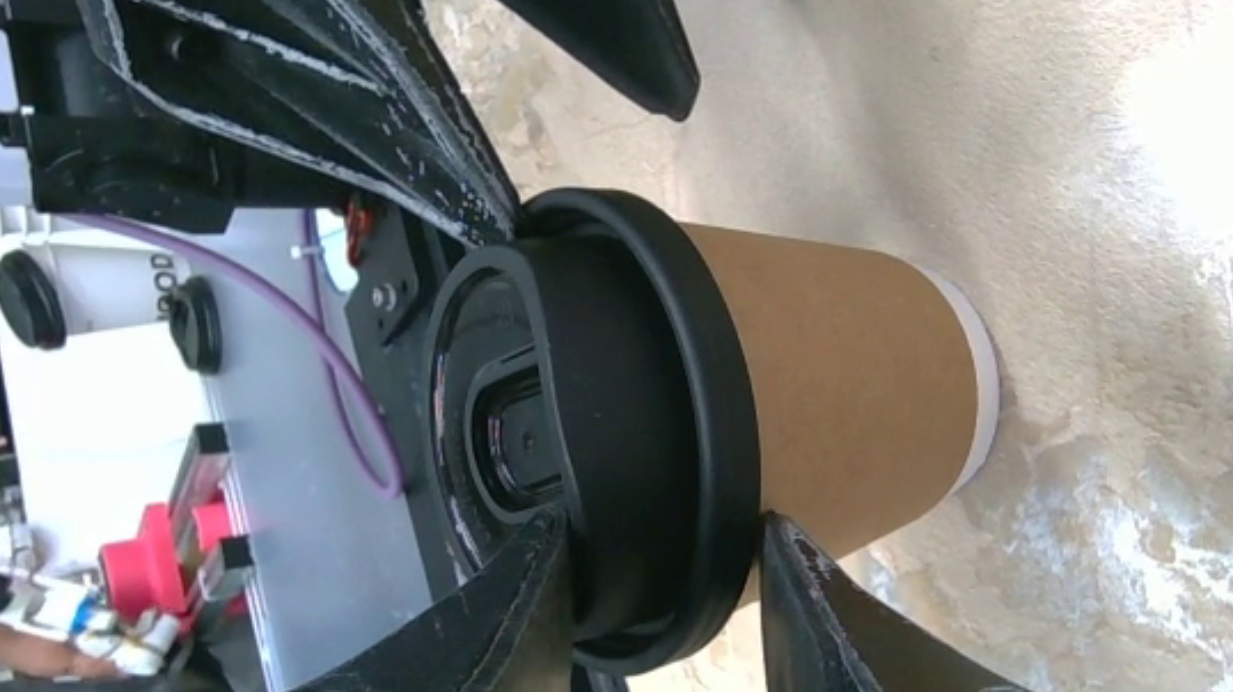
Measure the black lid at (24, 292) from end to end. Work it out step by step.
Actual size ≈ 8.6 cm
Edge pixels: (6, 255), (53, 349)
Apparent size = sqrt((53 - 6)^2 + (349 - 255)^2) = 105 px
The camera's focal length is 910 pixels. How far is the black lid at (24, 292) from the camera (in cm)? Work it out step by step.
Depth = focal length * actual size / apparent size = 910 * 8.6 / 105 = 74.5 cm
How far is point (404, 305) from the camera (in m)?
0.429
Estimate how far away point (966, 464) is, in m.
0.193
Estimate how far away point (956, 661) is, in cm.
8.6
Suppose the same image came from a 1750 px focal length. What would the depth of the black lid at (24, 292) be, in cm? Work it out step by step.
Depth = focal length * actual size / apparent size = 1750 * 8.6 / 105 = 143.3 cm
